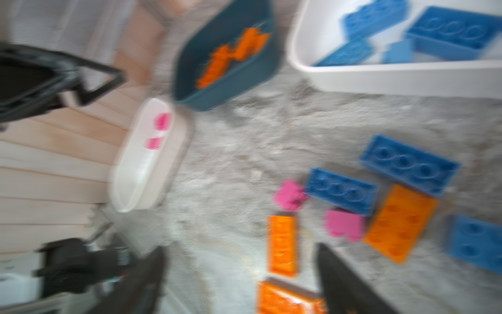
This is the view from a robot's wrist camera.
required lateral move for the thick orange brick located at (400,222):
right
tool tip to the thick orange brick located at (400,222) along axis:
0.058 metres
